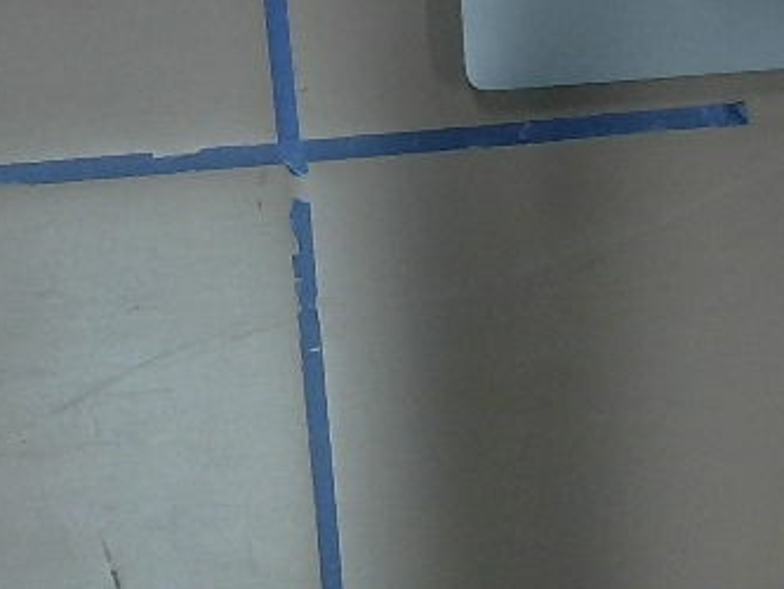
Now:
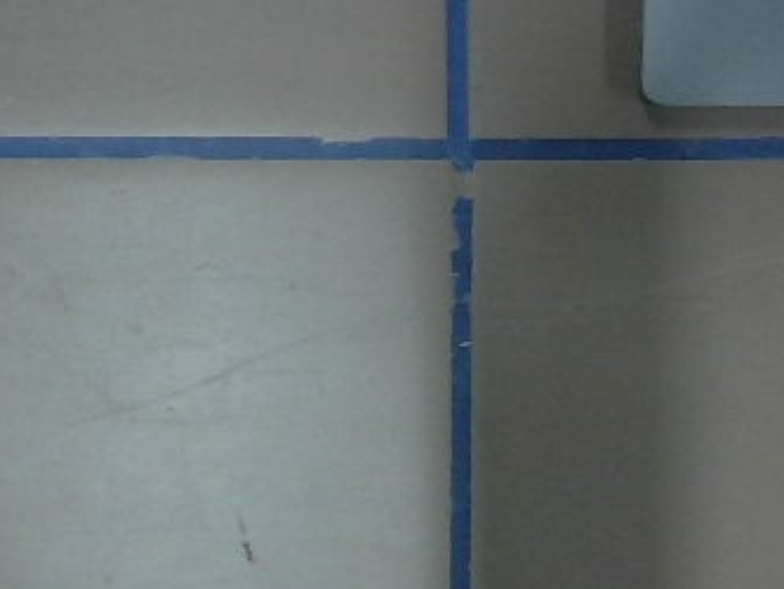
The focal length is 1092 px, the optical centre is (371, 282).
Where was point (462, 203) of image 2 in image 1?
[299, 207]
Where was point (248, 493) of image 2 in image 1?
[112, 519]
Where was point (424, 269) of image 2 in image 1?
[268, 277]
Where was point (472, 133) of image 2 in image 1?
[302, 135]
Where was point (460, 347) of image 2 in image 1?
[312, 353]
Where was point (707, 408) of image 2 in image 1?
[567, 394]
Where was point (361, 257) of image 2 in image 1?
[203, 271]
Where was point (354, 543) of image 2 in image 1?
[224, 561]
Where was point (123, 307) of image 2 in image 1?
out of view
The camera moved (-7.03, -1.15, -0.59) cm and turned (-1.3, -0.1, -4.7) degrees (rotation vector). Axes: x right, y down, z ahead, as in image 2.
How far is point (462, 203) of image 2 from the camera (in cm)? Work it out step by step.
In image 1: (299, 207)
Lens distortion: small
Without the rotation = (299, 207) rotated by (1.3, 0.1, 4.7) degrees = (308, 177)
Disparity in x = 308 - 462 = -154 px
Pixels from centre = 308 - 371 = -63 px
Depth = (focal length × move right - pixels from centre × move ahead) / disparity = (1092 × (-7.03) - (-63) × (-0.59)) / (-154) = (-7676.76 - 37.17) / (-154) = -7713.93 / (-154) = 50.1 cm
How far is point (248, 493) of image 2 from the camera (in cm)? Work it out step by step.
In image 1: (112, 519)
Lens distortion: small
Without the rotation = (112, 519) rotated by (1.3, 0.1, 4.7) degrees = (98, 471)
Disparity in x = 98 - 248 = -150 px
Pixels from centre = 98 - 371 = -273 px
Depth = (focal length × move right - pixels from centre × move ahead) / disparity = (1092 × (-7.03) - (-273) × (-0.59)) / (-150) = (-7676.76 - 161.07) / (-150) = -7837.83 / (-150) = 52.3 cm
